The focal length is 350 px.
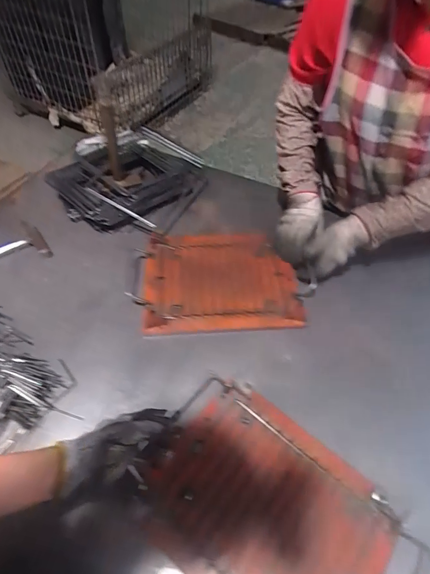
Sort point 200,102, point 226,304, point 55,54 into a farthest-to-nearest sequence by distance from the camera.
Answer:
point 200,102
point 55,54
point 226,304

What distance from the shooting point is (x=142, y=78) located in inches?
91.65

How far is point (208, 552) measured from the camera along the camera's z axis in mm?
435

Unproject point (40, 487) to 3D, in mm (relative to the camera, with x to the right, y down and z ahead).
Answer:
(-186, 213, 369)

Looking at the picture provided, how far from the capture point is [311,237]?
698mm

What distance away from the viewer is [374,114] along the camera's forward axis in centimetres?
57.9

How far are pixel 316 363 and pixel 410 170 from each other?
0.38 meters

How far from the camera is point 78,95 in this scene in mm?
2031

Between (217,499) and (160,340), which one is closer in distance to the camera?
(217,499)

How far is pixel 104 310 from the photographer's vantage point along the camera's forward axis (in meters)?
0.67

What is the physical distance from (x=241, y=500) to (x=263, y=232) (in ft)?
1.72

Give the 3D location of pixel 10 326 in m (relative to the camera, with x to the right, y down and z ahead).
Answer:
(-0.372, 0.071, 0.628)

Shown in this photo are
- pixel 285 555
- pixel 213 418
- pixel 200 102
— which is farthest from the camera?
pixel 200 102

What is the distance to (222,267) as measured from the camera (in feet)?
2.40

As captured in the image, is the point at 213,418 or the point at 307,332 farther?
the point at 307,332

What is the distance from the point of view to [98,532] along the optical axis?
43.1 cm

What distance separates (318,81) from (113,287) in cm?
54.6

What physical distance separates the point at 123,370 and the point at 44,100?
89.63 inches

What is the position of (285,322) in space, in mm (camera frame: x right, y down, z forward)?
(132, 66, 647)

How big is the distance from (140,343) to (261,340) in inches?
8.53

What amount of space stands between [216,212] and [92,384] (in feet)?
1.66

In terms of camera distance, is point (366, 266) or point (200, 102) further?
point (200, 102)

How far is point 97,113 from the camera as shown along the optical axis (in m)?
2.09
